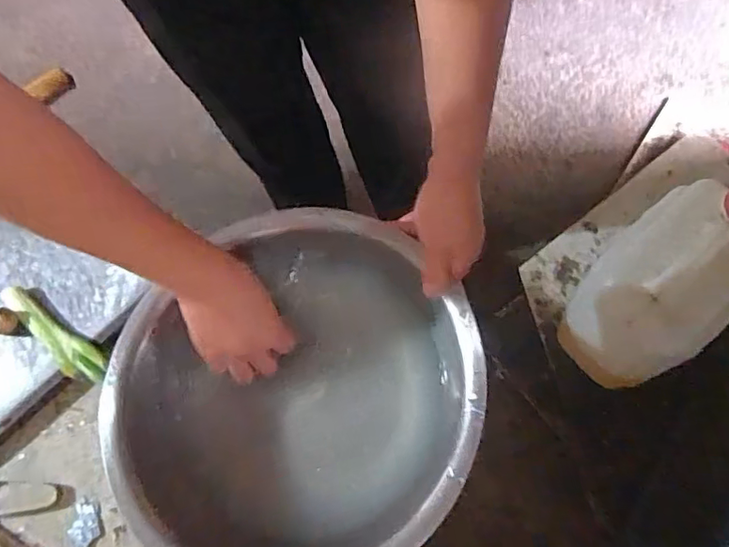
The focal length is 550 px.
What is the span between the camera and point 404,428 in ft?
1.733

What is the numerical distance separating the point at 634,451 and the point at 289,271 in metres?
0.685

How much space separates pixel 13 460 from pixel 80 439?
0.063 m

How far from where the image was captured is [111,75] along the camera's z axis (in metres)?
1.292

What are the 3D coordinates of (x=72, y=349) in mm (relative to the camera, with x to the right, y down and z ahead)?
(-292, 76, 596)

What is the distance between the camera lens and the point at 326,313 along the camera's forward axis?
22.04 inches

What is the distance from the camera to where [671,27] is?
4.202 feet

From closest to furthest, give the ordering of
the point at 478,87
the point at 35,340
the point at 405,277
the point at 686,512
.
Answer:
the point at 478,87 < the point at 405,277 < the point at 35,340 < the point at 686,512

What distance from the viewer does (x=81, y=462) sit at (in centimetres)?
58.4

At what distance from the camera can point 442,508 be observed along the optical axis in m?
0.425

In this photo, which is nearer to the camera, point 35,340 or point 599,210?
point 35,340

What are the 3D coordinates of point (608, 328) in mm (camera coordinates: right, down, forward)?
(353, 79, 762)

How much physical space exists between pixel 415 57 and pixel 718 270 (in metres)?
0.517

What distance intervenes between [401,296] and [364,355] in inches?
2.74

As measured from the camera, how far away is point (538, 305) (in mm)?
1064

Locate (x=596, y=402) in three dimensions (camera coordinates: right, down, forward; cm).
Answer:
(41.8, 23.2, 95.5)

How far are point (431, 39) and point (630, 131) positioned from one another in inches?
39.58

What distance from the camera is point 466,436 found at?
1.449 feet

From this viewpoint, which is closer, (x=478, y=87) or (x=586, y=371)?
(x=478, y=87)

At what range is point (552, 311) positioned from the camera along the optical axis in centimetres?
104.6

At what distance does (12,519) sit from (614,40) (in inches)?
57.21

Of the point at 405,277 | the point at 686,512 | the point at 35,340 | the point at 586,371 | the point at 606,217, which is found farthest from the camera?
the point at 606,217

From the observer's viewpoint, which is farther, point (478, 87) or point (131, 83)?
point (131, 83)
